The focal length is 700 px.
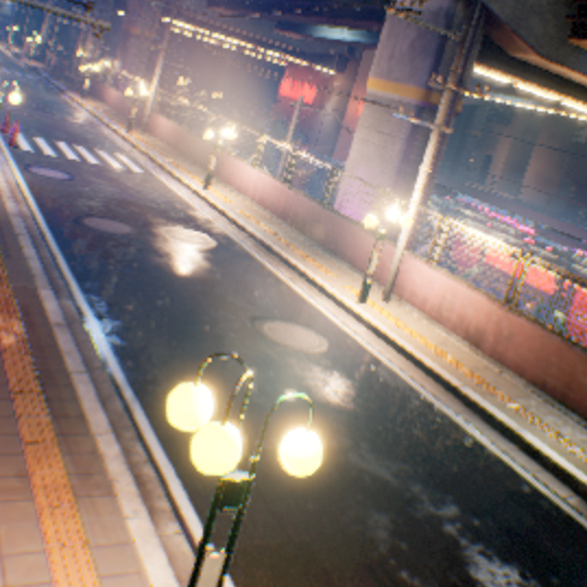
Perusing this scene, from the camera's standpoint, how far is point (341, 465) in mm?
9034

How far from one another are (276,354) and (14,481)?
5.64 m

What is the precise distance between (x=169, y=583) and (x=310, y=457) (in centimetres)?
224

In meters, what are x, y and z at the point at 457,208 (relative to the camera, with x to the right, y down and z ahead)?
(7.96, -4.27, 33.11)

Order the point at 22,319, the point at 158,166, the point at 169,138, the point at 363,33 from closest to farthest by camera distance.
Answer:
1. the point at 22,319
2. the point at 158,166
3. the point at 169,138
4. the point at 363,33

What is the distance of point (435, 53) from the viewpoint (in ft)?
61.5

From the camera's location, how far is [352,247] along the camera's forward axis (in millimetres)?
18539

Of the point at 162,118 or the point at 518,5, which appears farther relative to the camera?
the point at 162,118

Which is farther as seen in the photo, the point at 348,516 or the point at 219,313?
the point at 219,313

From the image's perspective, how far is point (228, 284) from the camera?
14788mm

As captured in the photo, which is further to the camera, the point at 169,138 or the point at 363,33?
the point at 363,33

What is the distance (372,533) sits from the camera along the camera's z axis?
7882 mm

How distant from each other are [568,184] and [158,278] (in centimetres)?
6121

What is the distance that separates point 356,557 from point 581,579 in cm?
268

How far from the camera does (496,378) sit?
13152 mm

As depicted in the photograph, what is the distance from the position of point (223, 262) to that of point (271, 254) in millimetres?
2216

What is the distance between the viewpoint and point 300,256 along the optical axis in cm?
1808

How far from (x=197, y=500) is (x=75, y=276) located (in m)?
6.42

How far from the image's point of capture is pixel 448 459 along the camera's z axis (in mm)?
10004

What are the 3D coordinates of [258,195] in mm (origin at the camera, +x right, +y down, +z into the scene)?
(-1132, -3465, 23491)

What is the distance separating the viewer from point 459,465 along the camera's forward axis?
390 inches

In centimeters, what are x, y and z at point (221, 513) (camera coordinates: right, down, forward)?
(-69, 211, 749)

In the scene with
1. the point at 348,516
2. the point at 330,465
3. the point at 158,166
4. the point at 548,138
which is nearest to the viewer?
the point at 348,516
